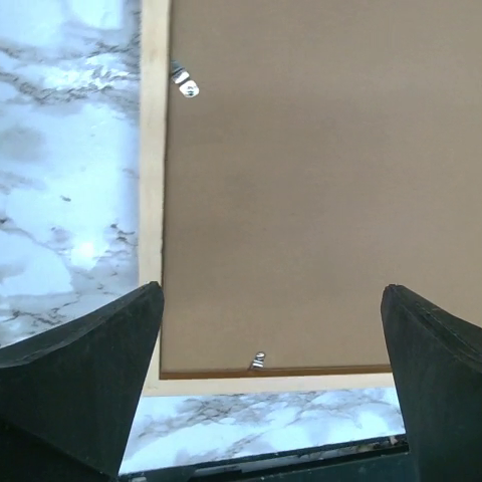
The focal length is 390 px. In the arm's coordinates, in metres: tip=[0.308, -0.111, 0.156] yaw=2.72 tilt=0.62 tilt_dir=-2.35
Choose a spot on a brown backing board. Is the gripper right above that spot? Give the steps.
Brown backing board: pixel (419, 145)
Going straight down, the gripper lands at: (233, 216)
Gap right in the picture ≈ 0.138 m
Gap up in the picture ≈ 0.047 m
Picture right, in the arm's axes = (cos(yaw), sin(yaw)) = (cos(2.72), sin(2.72)) = (-0.912, 0.409)
Picture up, in the arm's axes = (-sin(yaw), cos(yaw)) = (-0.409, -0.912)
Move = gap right × picture right + gap up × picture up = 0.138 × (-0.912, 0.409) + 0.047 × (-0.409, -0.912) = (-0.145, 0.014) m
Target = tip + move = (0.308, -0.111) + (-0.145, 0.014) = (0.163, -0.097) m
Distance to move = √((-0.145)² + 0.014²) = 0.146 m
Lined up (within 0.02 m)? 0.146 ≥ 0.02, so no
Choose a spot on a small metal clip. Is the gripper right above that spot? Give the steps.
Small metal clip: pixel (258, 362)
Going straight down, the gripper lands at: (233, 216)
Gap right in the picture ≈ 0.015 m
Gap up in the picture ≈ -0.125 m
Picture right, in the arm's axes = (cos(yaw), sin(yaw)) = (cos(2.72), sin(2.72)) = (-0.912, 0.409)
Picture up, in the arm's axes = (-sin(yaw), cos(yaw)) = (-0.409, -0.912)
Move = gap right × picture right + gap up × picture up = 0.015 × (-0.912, 0.409) + (-0.125) × (-0.409, -0.912) = (0.037, 0.120) m
Target = tip + move = (0.308, -0.111) + (0.037, 0.120) = (0.345, 0.009) m
Distance to move = √(0.037² + 0.120²) = 0.126 m
Lined up (within 0.02 m)? 0.126 ≥ 0.02, so no
